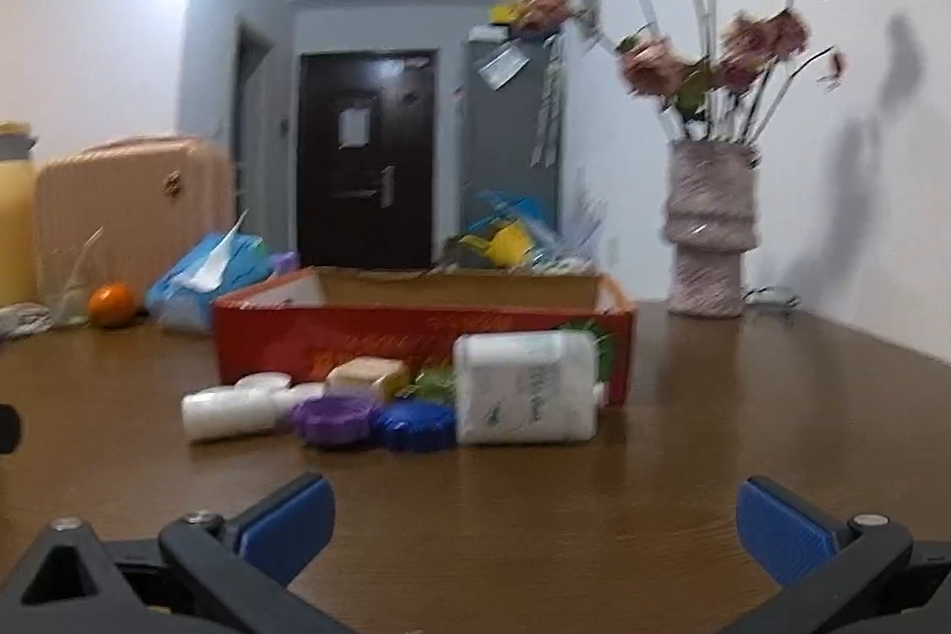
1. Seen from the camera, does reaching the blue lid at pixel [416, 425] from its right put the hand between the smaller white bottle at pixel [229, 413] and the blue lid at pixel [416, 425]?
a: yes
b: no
b
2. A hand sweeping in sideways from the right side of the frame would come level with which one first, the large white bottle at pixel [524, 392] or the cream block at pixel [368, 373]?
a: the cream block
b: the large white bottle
b
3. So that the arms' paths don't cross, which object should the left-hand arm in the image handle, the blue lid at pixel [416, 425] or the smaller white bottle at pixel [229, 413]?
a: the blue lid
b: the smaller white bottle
b
